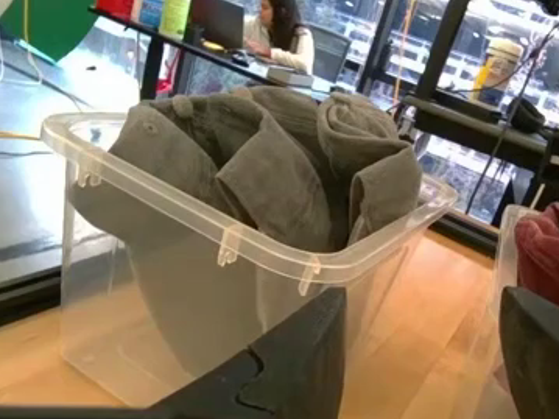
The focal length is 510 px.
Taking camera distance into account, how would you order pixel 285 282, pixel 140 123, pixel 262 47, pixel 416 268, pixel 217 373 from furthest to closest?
pixel 262 47 > pixel 416 268 > pixel 140 123 > pixel 285 282 > pixel 217 373

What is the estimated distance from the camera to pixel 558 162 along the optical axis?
551mm

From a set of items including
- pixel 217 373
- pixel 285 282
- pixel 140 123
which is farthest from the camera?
pixel 140 123

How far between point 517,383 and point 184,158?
0.762 feet

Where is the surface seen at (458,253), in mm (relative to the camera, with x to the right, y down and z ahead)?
(260, 63, 701)

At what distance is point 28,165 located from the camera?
8.608 ft

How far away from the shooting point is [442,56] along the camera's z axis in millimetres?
1123

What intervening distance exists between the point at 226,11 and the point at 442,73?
5.400 ft

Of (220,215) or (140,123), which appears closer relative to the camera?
(220,215)

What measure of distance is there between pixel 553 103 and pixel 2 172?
7.570 feet

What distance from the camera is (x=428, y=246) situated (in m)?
0.70

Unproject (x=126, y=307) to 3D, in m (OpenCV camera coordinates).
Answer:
(-0.083, 0.055, 0.297)

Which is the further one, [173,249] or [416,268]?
[416,268]

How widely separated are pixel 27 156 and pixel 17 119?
0.51 metres

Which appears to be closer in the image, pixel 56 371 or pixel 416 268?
pixel 56 371

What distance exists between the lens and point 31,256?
1.93 meters

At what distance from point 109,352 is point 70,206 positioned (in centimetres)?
9.2

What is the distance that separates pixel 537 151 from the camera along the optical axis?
103.2cm

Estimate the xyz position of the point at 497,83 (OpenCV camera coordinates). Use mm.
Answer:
(635, -370, 1394)

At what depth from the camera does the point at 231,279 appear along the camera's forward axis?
24.7 cm

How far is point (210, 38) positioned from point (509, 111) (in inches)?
70.34

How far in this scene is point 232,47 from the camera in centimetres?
259.0

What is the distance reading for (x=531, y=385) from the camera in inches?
3.07
